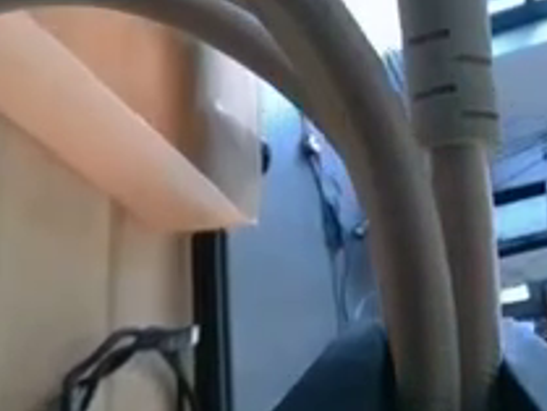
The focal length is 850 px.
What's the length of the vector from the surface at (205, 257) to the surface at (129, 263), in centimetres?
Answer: Just about 8.6 centimetres.
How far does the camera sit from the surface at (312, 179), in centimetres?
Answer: The camera is 343.3 centimetres from the surface at (312, 179).
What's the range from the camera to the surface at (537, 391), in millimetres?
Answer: Looks like 80 millimetres.
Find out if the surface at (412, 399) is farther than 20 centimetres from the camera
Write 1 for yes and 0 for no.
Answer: 0
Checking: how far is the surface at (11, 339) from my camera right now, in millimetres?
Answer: Roughly 437 millimetres.
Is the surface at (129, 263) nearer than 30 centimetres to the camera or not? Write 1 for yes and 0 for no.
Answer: 0
